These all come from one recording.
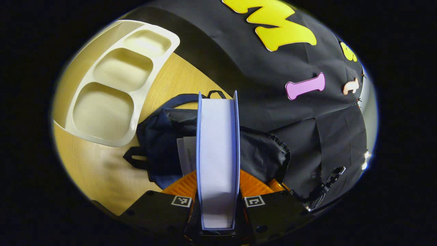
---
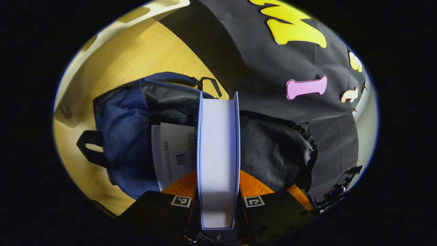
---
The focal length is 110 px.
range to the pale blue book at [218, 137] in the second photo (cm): 10.4
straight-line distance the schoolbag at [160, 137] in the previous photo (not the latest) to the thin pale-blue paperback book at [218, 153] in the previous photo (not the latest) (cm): 19.1
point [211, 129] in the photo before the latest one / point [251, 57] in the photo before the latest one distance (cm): 42.2
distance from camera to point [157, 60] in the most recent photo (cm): 20.5
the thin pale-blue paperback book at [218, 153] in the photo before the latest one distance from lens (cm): 10.2
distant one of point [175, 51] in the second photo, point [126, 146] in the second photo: point [175, 51] in the second photo
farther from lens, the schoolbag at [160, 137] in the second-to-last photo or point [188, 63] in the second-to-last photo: point [188, 63] in the second-to-last photo
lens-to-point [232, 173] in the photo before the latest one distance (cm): 9.7
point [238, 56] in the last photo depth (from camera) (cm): 34.1
